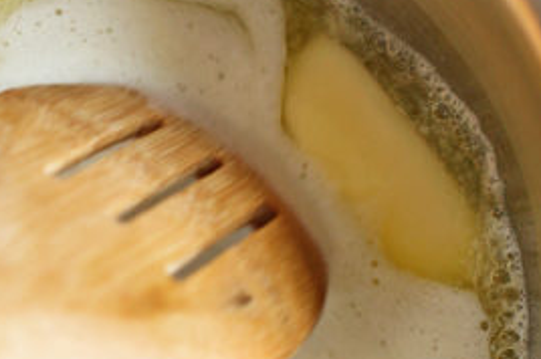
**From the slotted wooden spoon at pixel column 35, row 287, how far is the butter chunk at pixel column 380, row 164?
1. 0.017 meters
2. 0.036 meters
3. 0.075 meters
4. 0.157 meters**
3

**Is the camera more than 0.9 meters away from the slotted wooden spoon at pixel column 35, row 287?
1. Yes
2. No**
2

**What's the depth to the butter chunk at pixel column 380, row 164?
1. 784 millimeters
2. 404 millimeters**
2

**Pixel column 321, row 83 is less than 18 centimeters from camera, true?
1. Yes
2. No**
2

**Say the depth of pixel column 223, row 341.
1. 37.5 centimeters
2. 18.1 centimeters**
1

